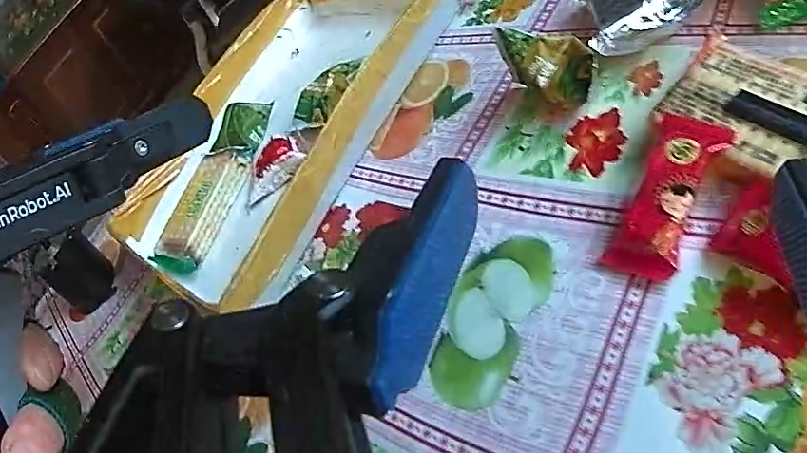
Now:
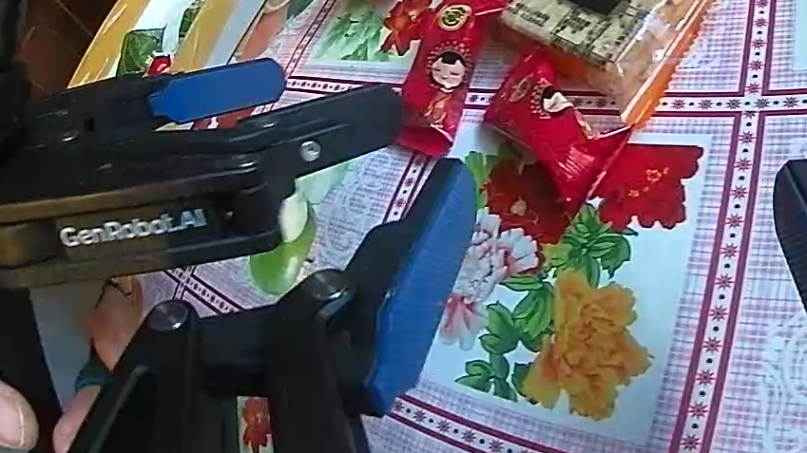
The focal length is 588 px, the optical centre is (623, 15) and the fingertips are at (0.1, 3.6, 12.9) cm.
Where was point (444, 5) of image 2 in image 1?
[662, 136]
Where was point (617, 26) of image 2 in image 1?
out of view
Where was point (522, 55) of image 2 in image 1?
[742, 187]
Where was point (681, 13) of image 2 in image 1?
out of view
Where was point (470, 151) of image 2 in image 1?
[696, 277]
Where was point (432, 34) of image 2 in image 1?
[660, 166]
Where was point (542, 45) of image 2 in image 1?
[768, 180]
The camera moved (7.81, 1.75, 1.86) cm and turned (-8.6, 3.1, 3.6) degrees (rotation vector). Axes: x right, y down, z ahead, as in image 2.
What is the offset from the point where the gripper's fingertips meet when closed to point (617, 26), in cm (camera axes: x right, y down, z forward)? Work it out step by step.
Same point in image 1: out of view, so can't triangulate
Depth: about 19.6 cm
Right of the camera = (x - centre x) * depth / focal length = (617 - 623) * 19.6 / 588 = -0.2 cm
Down from the camera = (y - centre y) * depth / focal length = (26 - 15) * 19.6 / 588 = 0.4 cm
From the fingertips = (right, down, depth) - fingertips = (-0.2, 0.4, 19.6) - (0.1, 3.6, 12.9) = (-0.3, -3.2, 6.7) cm
Between the fingers? no
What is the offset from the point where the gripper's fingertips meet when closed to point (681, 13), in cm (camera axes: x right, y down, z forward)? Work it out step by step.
Same point in image 1: out of view, so can't triangulate
Depth: about 19.6 cm
Right of the camera = (x - centre x) * depth / focal length = (681 - 623) * 19.6 / 588 = 1.9 cm
Down from the camera = (y - centre y) * depth / focal length = (13 - 15) * 19.6 / 588 = -0.1 cm
From the fingertips = (right, down, depth) - fingertips = (1.9, -0.1, 19.6) - (0.1, 3.6, 12.9) = (1.8, -3.7, 6.7) cm
Between the fingers? no
